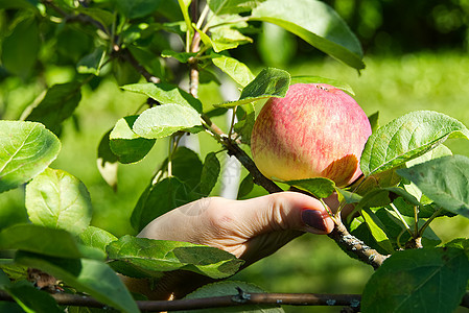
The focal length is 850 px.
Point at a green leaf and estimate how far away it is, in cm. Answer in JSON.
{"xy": [173, 257], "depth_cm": 46.6}
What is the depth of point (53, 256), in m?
0.404
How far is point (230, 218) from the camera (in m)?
0.524
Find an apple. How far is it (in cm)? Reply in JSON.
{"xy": [310, 135], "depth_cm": 52.6}
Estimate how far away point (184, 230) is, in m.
0.535
